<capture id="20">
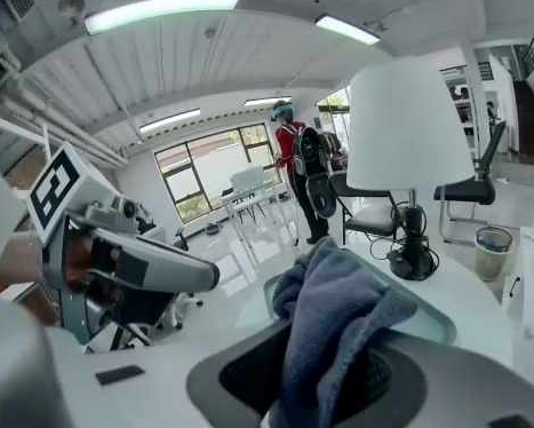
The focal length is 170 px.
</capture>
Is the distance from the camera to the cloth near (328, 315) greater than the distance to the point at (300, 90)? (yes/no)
No

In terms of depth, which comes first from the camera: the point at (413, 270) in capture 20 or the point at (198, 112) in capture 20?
point at (413, 270) in capture 20

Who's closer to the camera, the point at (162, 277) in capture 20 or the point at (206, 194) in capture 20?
point at (162, 277) in capture 20

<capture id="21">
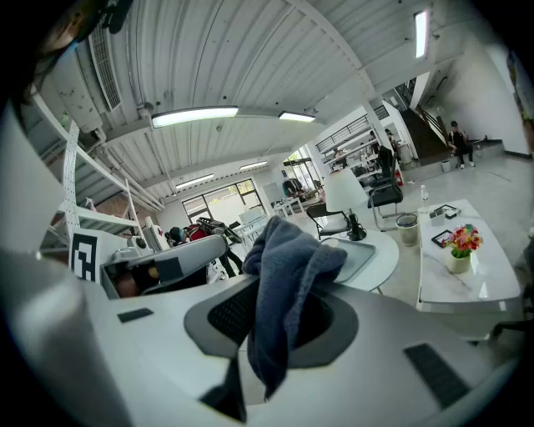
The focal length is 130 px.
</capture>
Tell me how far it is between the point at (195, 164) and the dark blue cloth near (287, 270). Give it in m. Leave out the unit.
3.84

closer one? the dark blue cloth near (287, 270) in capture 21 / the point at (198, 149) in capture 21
dark blue cloth near (287, 270) in capture 21

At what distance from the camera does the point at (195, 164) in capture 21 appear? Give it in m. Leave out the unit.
3.03

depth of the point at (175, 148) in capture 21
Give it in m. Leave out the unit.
2.10

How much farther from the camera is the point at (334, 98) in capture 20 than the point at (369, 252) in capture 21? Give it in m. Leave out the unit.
3.91

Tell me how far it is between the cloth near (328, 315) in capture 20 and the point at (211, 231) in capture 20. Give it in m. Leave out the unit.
4.04

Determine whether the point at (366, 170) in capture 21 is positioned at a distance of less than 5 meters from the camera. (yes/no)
Yes

